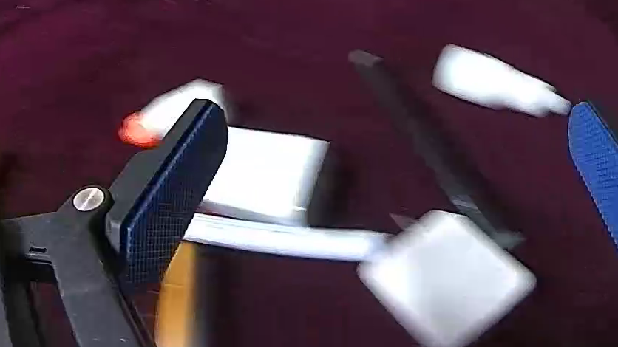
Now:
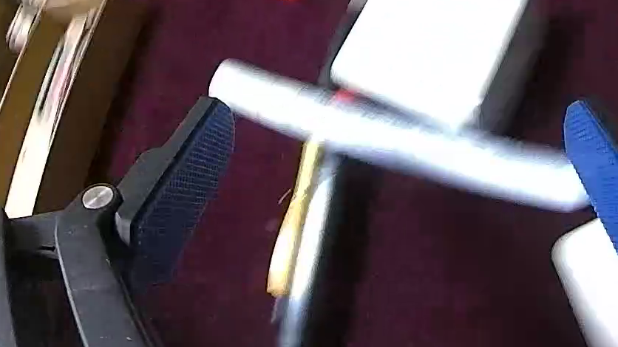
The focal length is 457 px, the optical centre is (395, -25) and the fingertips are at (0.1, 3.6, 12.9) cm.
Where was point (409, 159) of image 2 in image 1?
[259, 243]
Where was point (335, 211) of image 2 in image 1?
[209, 292]
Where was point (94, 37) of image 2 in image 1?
out of view
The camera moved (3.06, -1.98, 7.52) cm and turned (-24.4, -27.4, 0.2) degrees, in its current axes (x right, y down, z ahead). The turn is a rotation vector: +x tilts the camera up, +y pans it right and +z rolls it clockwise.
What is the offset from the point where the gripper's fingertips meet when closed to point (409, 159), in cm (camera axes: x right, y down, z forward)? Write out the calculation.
Same point in image 1: (259, 243)
Lens distortion: too large to triangulate
Depth ≈ 13.6 cm
Right of the camera ≈ 0.5 cm
Down from the camera ≈ 5.8 cm
From the fingertips = (right, down, depth) - fingertips = (0.5, 5.8, 13.6) - (0.1, 3.6, 12.9) = (0.4, 2.2, 0.7) cm
Between the fingers? no
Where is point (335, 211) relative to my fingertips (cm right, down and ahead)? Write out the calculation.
Same point in image 1: (209, 292)
Lens distortion: too large to triangulate
Depth ≈ 14.6 cm
Right of the camera ≈ -2.1 cm
Down from the camera ≈ 8.4 cm
From the fingertips = (right, down, depth) - fingertips = (-2.1, 8.4, 14.6) - (0.1, 3.6, 12.9) = (-2.2, 4.8, 1.7) cm
Between the fingers? no
